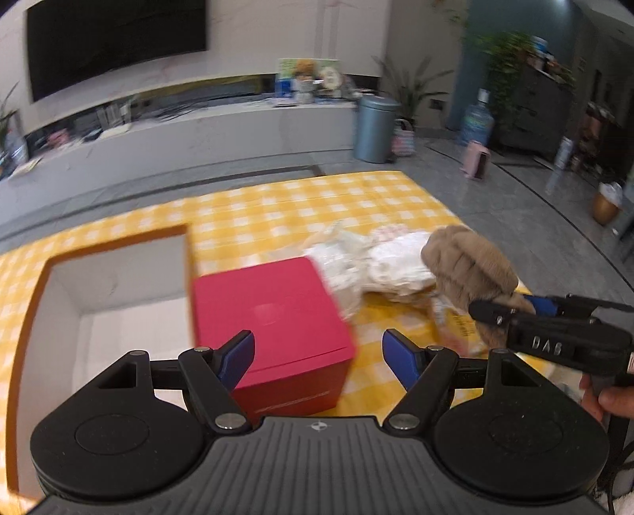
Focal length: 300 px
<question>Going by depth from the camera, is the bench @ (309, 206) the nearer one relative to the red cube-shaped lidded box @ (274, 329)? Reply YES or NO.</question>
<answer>NO.</answer>
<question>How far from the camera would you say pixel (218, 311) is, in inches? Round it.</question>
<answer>9 in.</answer>
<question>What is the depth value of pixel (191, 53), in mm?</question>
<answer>1319 mm.</answer>
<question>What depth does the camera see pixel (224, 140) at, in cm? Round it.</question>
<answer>157 cm.</answer>
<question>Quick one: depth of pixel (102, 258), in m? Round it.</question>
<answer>0.30 m.</answer>
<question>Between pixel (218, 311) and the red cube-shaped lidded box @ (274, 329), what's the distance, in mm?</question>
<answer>50 mm.</answer>
